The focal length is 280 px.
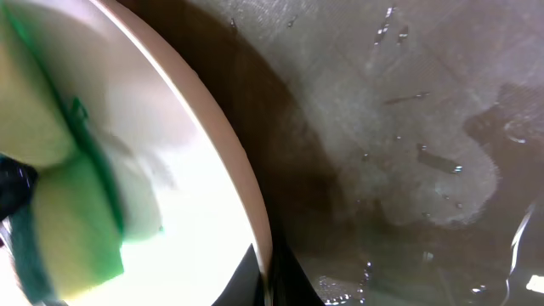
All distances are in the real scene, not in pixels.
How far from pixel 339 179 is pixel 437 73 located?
1.33 inches

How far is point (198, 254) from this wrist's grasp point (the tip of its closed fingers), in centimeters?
3.3

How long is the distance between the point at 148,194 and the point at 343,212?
0.08 meters

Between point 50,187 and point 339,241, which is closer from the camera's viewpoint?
point 339,241

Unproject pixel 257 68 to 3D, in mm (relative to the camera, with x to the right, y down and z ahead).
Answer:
(-3, -22, 73)

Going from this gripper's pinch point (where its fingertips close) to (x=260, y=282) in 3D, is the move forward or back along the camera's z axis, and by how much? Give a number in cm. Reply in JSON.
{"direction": "back", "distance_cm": 2.8}

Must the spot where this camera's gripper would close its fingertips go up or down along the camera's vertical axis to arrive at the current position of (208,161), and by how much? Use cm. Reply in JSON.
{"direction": "up", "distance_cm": 3.2}

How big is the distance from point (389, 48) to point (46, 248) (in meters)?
0.13

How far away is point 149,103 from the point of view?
8.7cm

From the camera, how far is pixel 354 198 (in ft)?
0.24

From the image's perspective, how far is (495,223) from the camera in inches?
2.42

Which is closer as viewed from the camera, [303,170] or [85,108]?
[303,170]

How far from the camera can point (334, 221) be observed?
8.0 centimetres

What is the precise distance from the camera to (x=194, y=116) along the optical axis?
0.07 m

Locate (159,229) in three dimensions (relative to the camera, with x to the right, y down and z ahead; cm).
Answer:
(-4.7, 3.3, 11.6)

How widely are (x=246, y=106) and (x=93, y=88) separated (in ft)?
0.20

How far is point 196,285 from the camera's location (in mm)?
121

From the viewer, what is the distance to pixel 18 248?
105 millimetres

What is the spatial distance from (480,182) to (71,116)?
0.14m

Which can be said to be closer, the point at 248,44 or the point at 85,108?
the point at 248,44

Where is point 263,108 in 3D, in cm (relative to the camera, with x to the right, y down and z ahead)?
(-0.2, -1.2, 7.7)

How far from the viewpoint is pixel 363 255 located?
3.16 inches

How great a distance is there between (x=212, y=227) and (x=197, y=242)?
0.043 feet

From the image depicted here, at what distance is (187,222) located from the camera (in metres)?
0.11

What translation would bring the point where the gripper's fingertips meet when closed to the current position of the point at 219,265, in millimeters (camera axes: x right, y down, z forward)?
(-19, 9, 12)
